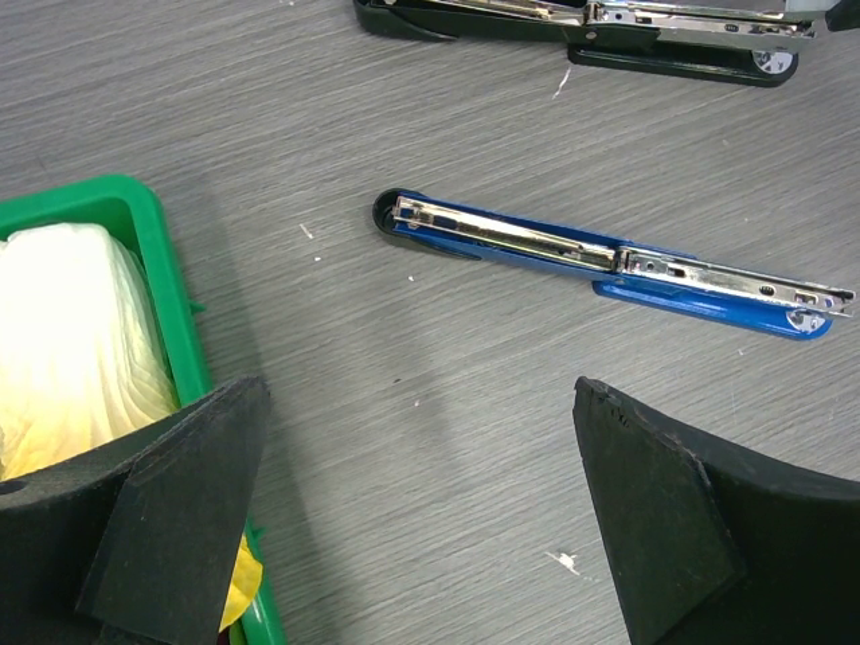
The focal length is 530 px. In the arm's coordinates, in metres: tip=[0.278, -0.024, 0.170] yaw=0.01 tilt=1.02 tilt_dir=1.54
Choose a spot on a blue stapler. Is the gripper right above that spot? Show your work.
Blue stapler: pixel (661, 278)
Going straight down, the gripper lands at: (404, 395)
Offset right in the image: about 0.145 m
Offset up in the image: about 0.065 m
Image right, in the arm's axes = (cos(yaw), sin(yaw)) = (cos(0.01), sin(0.01)) = (1.000, 0.010)
Image up, in the arm's axes = (-sin(yaw), cos(yaw)) = (-0.010, 1.000)
Move = offset right * image right + offset up * image up = 0.145 * (1.000, 0.010) + 0.065 * (-0.010, 1.000) = (0.144, 0.066) m
Goal = tip + move = (0.278, -0.024) + (0.144, 0.066) = (0.422, 0.042) m
Length of the move = sqrt(0.144^2 + 0.066^2) = 0.158 m
Lined up (within 0.02 m)? 0.158 >= 0.02, so no
